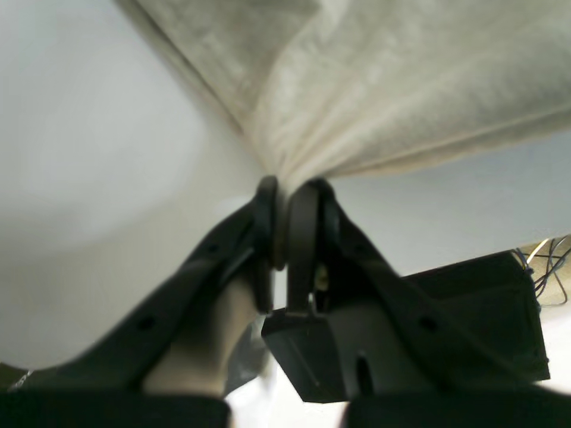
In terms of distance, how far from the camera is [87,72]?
15.4 centimetres

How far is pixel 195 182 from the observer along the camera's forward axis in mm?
169

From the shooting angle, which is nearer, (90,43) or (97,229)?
(90,43)

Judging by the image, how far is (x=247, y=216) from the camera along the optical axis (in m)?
0.099

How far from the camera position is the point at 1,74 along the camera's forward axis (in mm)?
165

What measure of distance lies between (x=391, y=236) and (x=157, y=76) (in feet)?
0.436

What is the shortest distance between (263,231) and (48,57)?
0.482 feet

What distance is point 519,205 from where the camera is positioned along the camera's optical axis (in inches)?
5.47

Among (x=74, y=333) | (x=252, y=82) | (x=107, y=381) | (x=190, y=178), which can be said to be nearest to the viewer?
(x=107, y=381)

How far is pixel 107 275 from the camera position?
0.218 metres

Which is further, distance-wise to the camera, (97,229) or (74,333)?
(74,333)

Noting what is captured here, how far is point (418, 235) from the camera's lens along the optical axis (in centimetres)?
15.5

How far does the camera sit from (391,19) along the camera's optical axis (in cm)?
11.2

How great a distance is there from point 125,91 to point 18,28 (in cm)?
5.7

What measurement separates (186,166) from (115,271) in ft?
0.328

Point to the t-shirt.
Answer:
(439, 78)

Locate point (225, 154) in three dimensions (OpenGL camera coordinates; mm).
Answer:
(-29, 29, -158)

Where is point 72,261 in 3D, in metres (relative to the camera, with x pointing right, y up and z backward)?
(-0.143, -0.032, -0.219)
